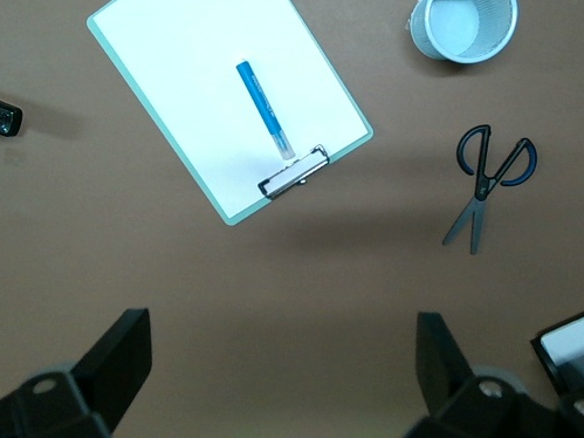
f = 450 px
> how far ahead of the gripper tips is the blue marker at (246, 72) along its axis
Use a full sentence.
The forward offset of the blue marker at (246, 72) from the gripper's fingertips along the gripper's pointing direction is 38.7 cm.
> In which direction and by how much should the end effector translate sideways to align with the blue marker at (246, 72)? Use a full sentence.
The lateral offset of the blue marker at (246, 72) from the gripper fingertips is 6.9 cm left.
